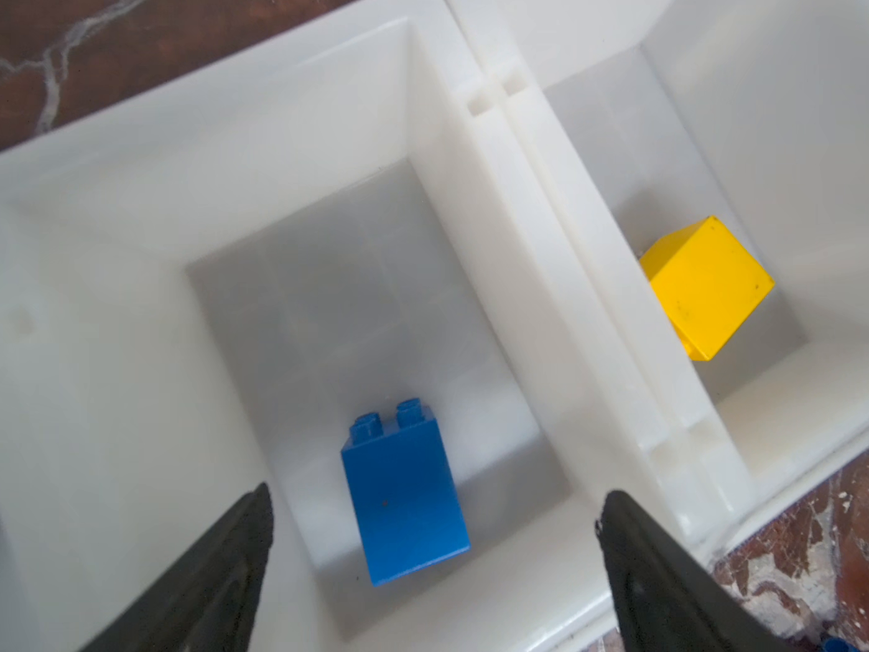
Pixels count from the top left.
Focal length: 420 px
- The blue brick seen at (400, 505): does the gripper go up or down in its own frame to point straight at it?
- To aim directly at the blue brick seen at (400, 505), the end effector must shift, in its own frame, down.
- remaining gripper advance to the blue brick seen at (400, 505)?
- The approach depth from the fingertips to the blue brick seen at (400, 505) is about 0.023 meters.
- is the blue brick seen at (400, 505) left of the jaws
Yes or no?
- yes
